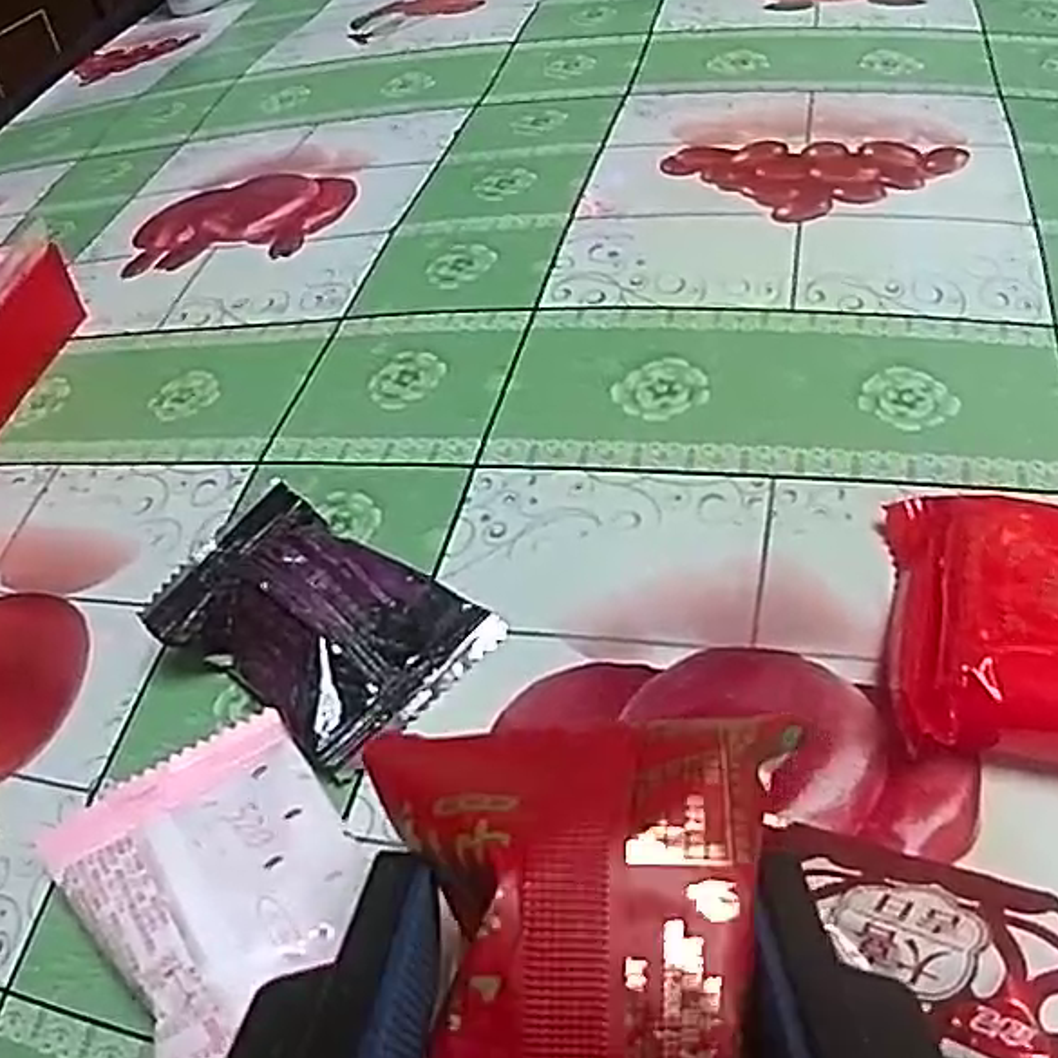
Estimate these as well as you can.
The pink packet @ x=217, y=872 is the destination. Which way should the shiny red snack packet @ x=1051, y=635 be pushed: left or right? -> Left.
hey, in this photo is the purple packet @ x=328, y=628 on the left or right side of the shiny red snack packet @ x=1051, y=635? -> Left.
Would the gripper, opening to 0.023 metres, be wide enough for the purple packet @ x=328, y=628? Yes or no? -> No.
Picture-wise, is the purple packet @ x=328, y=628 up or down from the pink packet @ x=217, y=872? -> Up.
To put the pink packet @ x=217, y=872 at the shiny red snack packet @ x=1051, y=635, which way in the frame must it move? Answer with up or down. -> Up.
